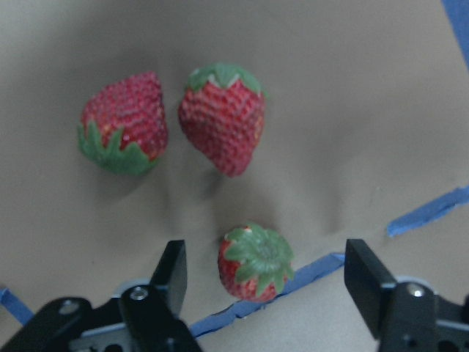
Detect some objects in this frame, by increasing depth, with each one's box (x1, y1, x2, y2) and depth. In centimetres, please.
red strawberry: [178, 63, 265, 177], 11.3 cm
red strawberry: [78, 72, 168, 175], 11.5 cm
red strawberry: [218, 223, 294, 302], 13.3 cm
blue tape strip: [387, 186, 469, 237], 15.5 cm
blue tape strip: [190, 254, 344, 338], 16.3 cm
blue tape strip: [0, 288, 34, 325], 16.7 cm

